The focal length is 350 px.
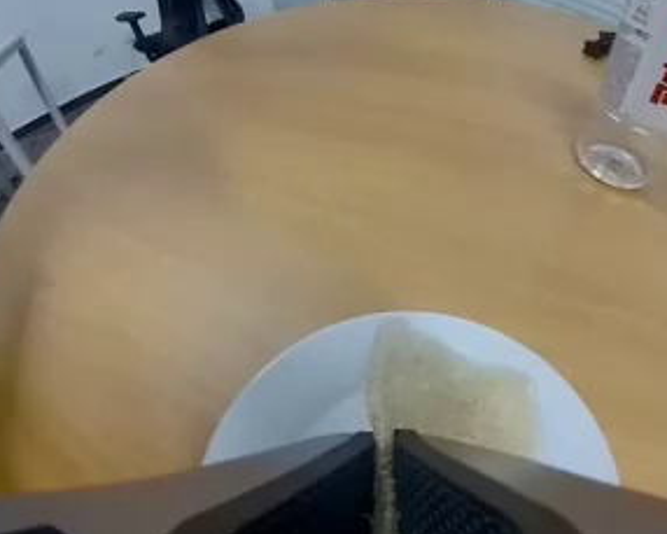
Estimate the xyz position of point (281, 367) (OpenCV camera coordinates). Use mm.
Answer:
(-22, 42, 146)

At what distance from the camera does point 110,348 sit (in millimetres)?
179

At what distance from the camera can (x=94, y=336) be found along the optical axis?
0.185 meters

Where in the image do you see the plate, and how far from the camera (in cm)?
(264, 402), 13.9 cm

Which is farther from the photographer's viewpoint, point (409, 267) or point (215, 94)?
point (215, 94)

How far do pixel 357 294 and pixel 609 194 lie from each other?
18.9 centimetres

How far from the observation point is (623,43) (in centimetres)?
14.4

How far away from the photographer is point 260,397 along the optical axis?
0.140m

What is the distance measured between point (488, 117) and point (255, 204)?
20.2cm

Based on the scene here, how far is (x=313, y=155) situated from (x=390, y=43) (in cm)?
26.1

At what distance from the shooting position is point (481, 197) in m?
0.208

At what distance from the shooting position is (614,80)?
161mm

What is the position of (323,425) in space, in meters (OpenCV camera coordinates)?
(-0.005, 0.063, 0.134)

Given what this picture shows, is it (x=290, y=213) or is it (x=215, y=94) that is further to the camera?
(x=215, y=94)

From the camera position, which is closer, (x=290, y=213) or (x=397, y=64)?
(x=290, y=213)

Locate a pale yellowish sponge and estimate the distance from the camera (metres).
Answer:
(453, 385), 0.130 metres

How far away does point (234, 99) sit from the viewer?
34.1 cm

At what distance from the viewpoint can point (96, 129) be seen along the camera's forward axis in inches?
14.21

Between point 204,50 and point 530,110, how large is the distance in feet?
1.521
